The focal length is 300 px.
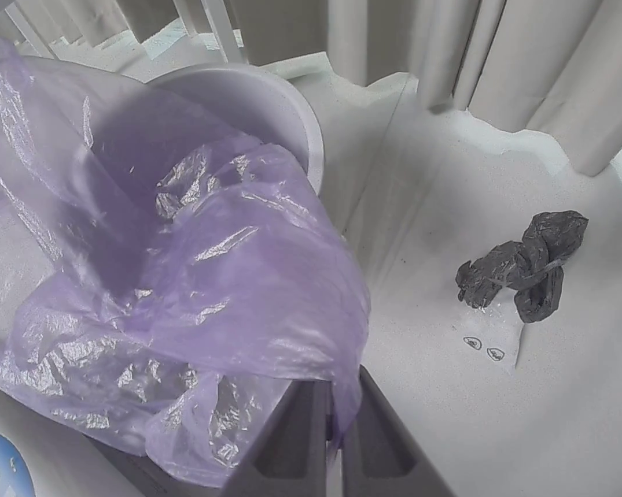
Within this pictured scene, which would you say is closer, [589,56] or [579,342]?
[589,56]

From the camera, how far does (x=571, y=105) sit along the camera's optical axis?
1.047 ft

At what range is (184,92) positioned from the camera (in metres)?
0.245

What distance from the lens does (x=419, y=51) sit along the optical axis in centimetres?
41.7

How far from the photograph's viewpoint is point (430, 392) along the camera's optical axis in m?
0.337

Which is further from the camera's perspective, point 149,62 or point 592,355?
point 149,62

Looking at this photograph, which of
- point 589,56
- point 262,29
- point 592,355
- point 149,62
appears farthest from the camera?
point 149,62

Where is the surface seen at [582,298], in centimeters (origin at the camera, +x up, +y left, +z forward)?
(-8.7, -39.5, 33.8)

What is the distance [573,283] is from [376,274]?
30.1cm

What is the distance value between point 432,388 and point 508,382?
0.340 ft

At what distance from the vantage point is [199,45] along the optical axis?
63.2 cm

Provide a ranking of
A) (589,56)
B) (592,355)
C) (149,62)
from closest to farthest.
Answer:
(589,56) < (592,355) < (149,62)

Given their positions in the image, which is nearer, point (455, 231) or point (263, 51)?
point (455, 231)

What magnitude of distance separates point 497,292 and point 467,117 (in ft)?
1.126

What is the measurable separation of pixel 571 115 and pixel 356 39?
0.364 metres

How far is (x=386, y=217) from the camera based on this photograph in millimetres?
419

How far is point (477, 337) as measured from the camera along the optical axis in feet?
1.051

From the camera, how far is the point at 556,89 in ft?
1.024

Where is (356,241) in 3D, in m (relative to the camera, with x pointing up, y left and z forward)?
(0.010, -0.063, 0.416)

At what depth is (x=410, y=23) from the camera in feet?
1.244

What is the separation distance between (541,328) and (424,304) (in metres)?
0.172

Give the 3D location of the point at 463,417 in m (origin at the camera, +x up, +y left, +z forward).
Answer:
(-0.214, -0.182, 0.320)

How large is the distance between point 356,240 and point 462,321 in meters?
0.176
